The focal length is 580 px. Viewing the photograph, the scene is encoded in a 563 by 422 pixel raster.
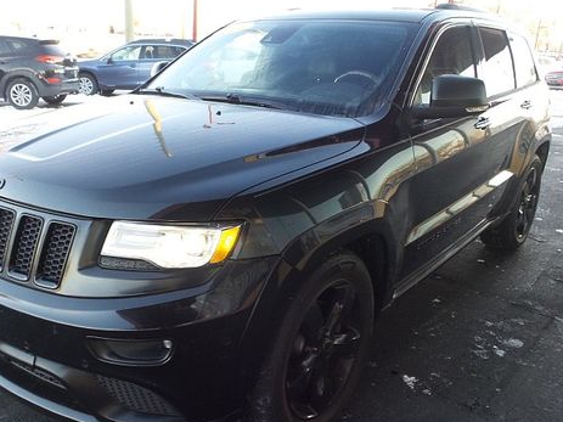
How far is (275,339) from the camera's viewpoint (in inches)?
80.8

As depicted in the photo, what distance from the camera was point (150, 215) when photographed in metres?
1.86

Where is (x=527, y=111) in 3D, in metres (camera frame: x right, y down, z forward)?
(1.85, -0.75, 4.56)

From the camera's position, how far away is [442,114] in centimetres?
297

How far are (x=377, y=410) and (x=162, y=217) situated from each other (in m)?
1.54

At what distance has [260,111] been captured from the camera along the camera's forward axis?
2856 millimetres

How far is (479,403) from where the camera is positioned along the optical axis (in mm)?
2885

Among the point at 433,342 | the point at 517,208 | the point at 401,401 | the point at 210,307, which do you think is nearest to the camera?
the point at 210,307

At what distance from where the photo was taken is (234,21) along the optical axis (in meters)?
4.00

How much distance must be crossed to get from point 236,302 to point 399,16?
2.18 m

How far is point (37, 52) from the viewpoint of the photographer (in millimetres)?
12643

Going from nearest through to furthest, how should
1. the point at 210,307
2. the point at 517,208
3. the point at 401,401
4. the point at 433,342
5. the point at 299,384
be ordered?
the point at 210,307
the point at 299,384
the point at 401,401
the point at 433,342
the point at 517,208

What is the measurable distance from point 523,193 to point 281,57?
2631 millimetres

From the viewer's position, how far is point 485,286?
4.30m

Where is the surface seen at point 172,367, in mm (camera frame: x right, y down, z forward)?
(-350, 502, 1843)

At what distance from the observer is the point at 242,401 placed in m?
2.05

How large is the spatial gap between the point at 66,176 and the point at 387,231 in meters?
1.39

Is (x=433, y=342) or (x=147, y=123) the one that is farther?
(x=433, y=342)

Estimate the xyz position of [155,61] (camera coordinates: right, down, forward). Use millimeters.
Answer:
(-3364, -3974, 15424)

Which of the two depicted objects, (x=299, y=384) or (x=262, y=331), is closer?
(x=262, y=331)

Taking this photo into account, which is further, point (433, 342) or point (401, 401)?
point (433, 342)

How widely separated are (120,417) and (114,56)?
14.8 m

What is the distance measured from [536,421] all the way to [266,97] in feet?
6.65
